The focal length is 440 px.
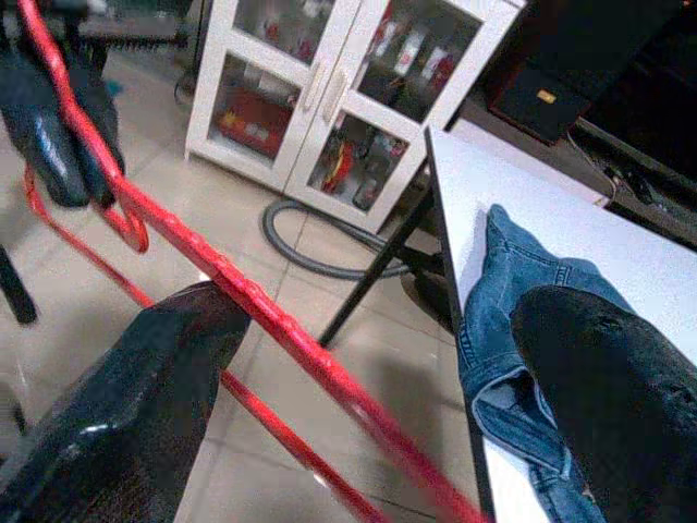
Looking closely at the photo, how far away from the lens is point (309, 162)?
1.388m

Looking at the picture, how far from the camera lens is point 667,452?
2.31 inches

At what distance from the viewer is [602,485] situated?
0.070m

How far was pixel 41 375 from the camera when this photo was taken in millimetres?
854

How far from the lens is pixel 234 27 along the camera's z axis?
3.872 feet

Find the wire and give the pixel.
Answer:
(251, 305)

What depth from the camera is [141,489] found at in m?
0.061

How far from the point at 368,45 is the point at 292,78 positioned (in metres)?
0.233

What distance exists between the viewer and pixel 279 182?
1.449 meters

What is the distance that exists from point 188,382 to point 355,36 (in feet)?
4.084

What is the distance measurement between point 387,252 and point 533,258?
354 mm

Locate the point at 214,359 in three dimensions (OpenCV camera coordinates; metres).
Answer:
(-0.025, 0.019, 0.083)

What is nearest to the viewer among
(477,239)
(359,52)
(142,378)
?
(142,378)

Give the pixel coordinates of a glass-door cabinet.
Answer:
[326, 98]

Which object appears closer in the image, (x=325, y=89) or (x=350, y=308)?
(x=350, y=308)

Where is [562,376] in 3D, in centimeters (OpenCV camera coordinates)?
(4.0, 2.2, 8.2)

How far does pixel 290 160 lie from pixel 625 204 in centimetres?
101.3

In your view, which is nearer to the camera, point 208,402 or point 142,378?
point 142,378

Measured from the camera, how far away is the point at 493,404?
374mm
